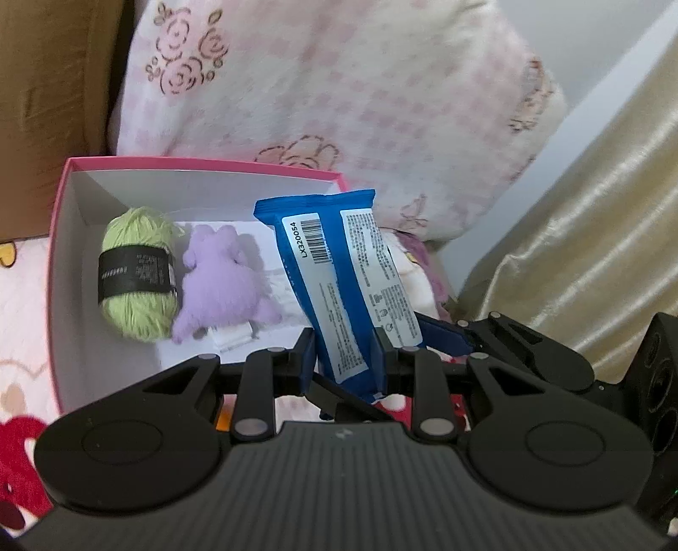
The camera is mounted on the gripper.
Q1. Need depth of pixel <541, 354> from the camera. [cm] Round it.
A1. 15

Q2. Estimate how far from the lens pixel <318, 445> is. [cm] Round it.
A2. 6

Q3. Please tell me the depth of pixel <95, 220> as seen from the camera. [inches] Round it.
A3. 10

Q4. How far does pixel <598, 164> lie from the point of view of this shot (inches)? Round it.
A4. 18

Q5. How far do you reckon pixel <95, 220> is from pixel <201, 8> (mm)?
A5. 238

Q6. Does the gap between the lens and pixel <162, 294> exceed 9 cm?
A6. yep

